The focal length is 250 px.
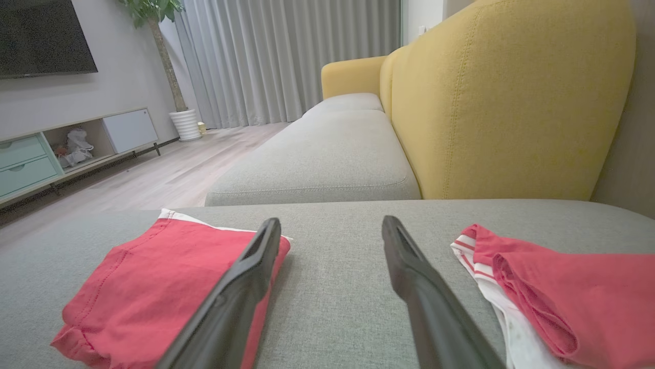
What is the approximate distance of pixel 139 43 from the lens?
2777 mm

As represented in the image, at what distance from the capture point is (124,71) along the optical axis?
8.533ft

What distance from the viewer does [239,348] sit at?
0.217ft

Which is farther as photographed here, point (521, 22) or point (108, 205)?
point (108, 205)

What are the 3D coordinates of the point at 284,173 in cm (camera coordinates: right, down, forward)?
(-11.1, -8.1, 64.8)

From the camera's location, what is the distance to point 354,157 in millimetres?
677

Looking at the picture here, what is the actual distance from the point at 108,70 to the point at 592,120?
3.548m

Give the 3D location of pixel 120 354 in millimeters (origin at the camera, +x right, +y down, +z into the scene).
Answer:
(-143, 103, 166)

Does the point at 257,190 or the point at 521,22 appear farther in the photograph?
the point at 257,190

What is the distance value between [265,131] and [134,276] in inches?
128.81

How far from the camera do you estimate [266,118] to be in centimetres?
380.7

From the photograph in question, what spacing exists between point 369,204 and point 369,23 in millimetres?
3559

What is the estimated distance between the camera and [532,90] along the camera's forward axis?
39.4 cm

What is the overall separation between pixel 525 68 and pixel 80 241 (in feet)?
2.520

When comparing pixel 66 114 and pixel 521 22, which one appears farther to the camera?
pixel 66 114

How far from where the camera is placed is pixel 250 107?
3.757 meters

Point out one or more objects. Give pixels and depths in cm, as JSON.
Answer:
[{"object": "red garment", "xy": [154, 287], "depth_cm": 20.6}, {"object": "grey sofa seat", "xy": [322, 154], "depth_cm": 70.5}]

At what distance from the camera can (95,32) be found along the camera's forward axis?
2.302 metres
